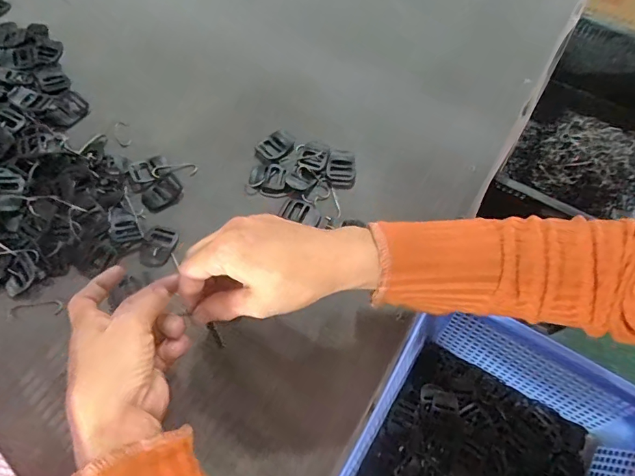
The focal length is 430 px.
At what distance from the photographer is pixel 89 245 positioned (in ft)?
1.310

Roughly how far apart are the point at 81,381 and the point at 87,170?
0.246 metres

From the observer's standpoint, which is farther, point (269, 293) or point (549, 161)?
point (549, 161)

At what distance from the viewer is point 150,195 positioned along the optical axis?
1.402 ft

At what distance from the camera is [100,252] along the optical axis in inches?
15.77

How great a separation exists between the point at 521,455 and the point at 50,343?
0.449 m

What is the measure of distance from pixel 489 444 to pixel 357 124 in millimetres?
356

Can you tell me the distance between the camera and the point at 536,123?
69.9 cm

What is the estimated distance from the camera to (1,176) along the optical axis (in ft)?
1.357

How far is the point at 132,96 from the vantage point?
1.578ft

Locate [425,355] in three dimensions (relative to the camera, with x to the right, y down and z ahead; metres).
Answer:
(0.121, 0.131, 0.476)

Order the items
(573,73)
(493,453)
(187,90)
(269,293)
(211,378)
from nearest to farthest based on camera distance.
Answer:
(269,293) → (211,378) → (493,453) → (187,90) → (573,73)

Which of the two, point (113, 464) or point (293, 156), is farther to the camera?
point (293, 156)

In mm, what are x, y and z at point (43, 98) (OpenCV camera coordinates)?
(-295, -150, 471)

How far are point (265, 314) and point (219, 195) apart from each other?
0.190 m

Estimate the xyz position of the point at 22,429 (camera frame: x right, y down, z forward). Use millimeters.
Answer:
(-225, 147, 335)

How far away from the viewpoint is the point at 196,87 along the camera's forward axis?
19.19 inches

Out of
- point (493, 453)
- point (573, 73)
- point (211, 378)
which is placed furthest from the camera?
point (573, 73)

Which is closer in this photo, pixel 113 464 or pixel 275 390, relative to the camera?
pixel 113 464

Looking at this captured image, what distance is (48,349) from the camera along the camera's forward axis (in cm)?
36.5

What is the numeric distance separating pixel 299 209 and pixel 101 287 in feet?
0.605

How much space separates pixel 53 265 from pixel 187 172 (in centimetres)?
14.7

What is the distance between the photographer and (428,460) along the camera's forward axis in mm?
421
